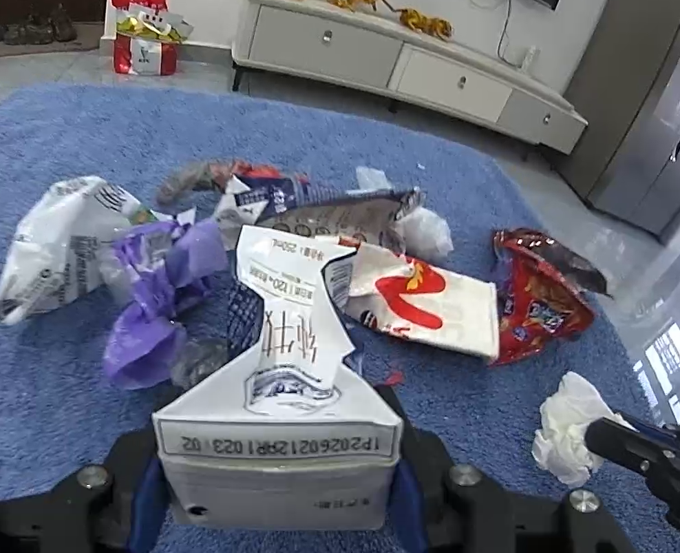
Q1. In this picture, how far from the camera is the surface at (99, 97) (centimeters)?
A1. 33.5

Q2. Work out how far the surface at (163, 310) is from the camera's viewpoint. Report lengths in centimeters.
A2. 18.6

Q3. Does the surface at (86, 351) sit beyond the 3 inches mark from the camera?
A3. Yes

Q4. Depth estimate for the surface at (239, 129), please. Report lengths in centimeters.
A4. 35.6

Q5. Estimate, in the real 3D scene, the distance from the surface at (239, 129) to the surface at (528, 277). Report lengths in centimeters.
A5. 26.9

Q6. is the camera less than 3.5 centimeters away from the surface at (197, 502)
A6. No

